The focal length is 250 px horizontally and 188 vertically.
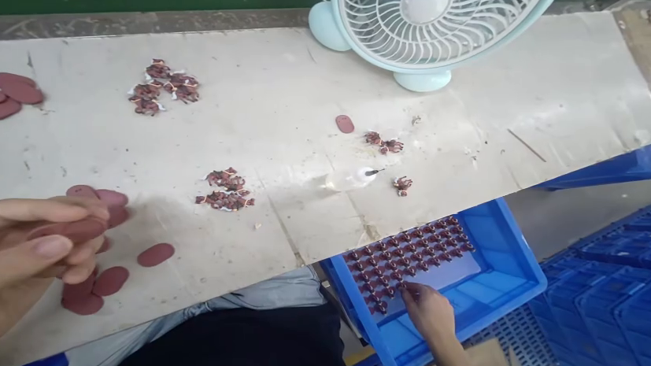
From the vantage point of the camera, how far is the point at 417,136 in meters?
0.372

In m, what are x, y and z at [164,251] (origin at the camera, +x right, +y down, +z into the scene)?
(-0.172, 0.097, 0.259)

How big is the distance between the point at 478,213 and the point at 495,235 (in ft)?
0.250

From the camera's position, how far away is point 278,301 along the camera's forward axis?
387mm

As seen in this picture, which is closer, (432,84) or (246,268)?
(246,268)

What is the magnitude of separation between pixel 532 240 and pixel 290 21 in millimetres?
2034

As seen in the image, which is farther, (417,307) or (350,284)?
(417,307)

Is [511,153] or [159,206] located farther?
[511,153]

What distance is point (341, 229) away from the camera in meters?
0.319

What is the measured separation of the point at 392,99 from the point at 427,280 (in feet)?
1.794

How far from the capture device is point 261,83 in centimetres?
30.8

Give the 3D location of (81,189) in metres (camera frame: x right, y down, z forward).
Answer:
(-0.250, 0.009, 0.240)

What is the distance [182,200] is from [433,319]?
20.04 inches

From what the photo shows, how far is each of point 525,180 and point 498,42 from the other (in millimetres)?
296

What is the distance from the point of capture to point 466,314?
0.560 m

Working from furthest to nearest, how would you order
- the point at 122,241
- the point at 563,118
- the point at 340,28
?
the point at 563,118 > the point at 340,28 > the point at 122,241

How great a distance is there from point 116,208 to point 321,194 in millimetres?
224

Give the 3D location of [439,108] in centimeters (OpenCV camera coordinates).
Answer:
(17.8, -15.7, 39.5)

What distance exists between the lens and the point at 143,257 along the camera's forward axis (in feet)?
0.831

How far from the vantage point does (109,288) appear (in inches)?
9.54

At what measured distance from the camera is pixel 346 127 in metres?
0.336

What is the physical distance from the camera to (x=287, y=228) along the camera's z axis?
29.9 centimetres

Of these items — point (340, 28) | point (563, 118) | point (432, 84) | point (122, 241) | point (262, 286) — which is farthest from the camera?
point (563, 118)
